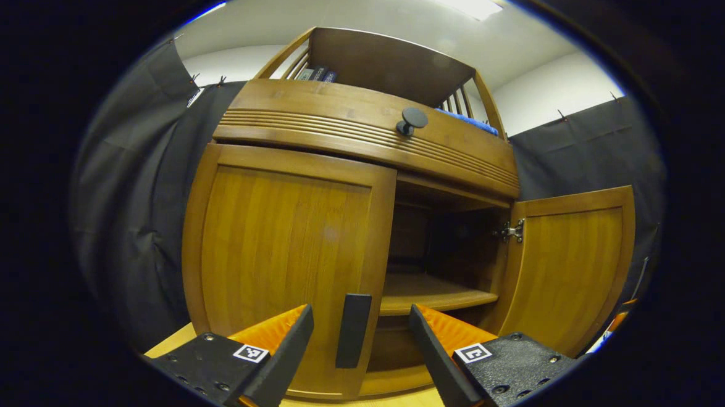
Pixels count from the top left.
Query: The spot at [511, 119] is less than 700 millimeters from camera, true?
Result: No
Query: Give the depth of the spot at [262, 169] relative to the camera. In mm, please. Reply in plain English.
Result: 219 millimeters, roughly.
Query: Estimate the true distance between the spot at [325, 214] and the spot at [262, 169]. In mm, please. Reply in plain English.
Result: Roughly 101 millimeters in a straight line.
Query: Estimate the camera's range to the spot at [325, 214]. In mm, please. Reply in plain English.
Result: Depth: 233 millimeters.
Query: Any idea how far the spot at [294, 135] is from the spot at [292, 212] in mm? Reply in plain English.
Result: My estimate is 115 millimeters.
Query: Calculate the distance from the spot at [201, 174] to the spot at [462, 297]. In mm, please. Reply in plain English.
Result: It comes to 486 millimeters.
Query: Of the spot at [201, 174] and the spot at [462, 297], which is a longer way from the camera? Reply in plain English.
Result: It's the spot at [462, 297].
Query: Let me know the depth of the spot at [294, 135]. In mm, please. Reply in plain English.
Result: 235 millimeters, roughly.
